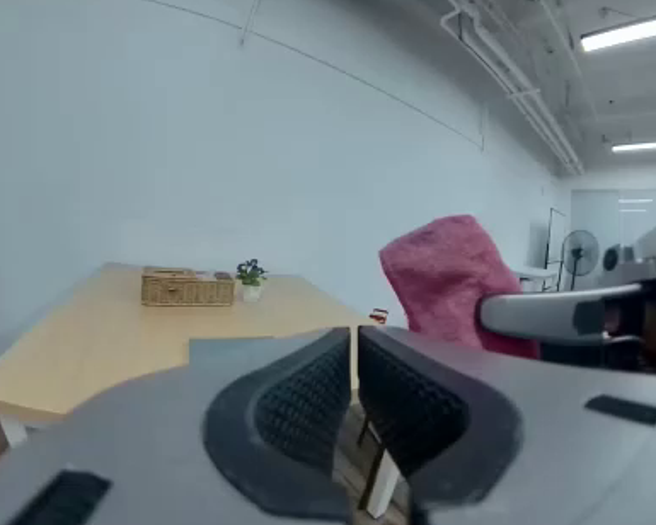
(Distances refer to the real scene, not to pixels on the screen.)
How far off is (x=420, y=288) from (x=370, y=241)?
166.8 cm

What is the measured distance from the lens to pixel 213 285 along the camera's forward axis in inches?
34.42

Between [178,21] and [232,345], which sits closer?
[232,345]

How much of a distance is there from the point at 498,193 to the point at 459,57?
5.480 ft

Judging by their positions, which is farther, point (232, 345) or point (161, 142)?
point (161, 142)

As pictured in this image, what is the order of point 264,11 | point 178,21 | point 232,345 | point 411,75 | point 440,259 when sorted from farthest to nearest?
1. point 411,75
2. point 264,11
3. point 178,21
4. point 232,345
5. point 440,259

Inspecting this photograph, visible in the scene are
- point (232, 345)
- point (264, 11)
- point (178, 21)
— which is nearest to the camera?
point (232, 345)

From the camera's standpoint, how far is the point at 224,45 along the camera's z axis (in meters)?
1.094

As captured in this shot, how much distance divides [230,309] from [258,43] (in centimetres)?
150.5

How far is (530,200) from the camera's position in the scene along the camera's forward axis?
311.5cm

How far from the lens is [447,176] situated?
2.110 metres

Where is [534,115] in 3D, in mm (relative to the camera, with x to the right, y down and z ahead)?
(2489, -1630, 2158)

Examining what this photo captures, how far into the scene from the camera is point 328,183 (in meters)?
1.586

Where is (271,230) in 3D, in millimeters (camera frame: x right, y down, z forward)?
(-330, -177, 1483)

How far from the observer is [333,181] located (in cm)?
160.1

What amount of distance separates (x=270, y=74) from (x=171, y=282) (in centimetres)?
129.1

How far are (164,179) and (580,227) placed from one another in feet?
18.298

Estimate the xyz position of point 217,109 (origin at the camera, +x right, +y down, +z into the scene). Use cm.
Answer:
(-63.4, -80.8, 118.9)

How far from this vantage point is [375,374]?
0.103 metres

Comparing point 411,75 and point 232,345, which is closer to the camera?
point 232,345

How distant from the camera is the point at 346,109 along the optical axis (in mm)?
1538

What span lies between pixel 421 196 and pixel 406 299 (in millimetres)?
2024

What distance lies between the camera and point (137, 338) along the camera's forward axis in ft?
1.857
